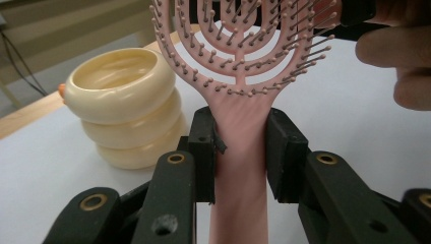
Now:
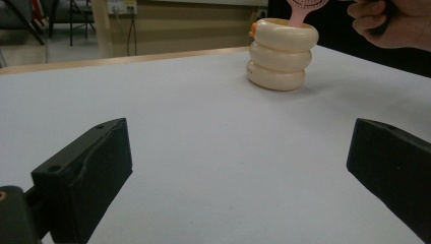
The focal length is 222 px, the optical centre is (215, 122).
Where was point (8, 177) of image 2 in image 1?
out of view
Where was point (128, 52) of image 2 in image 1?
[20, 74]
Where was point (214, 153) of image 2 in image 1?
out of view
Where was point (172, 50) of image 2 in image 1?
[77, 52]
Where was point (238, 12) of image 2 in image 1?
out of view
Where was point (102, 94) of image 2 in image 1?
out of view
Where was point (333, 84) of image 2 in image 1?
hidden
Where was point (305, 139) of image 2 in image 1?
out of view
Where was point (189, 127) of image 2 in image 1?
out of view
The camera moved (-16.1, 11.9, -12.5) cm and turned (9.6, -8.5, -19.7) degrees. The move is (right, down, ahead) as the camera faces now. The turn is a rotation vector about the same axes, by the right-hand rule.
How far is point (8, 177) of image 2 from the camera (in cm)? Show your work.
In image 1: out of view, so can't triangulate
Depth: about 17.6 cm
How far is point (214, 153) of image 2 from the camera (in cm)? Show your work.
In image 1: out of view, so can't triangulate
Depth: about 22.5 cm
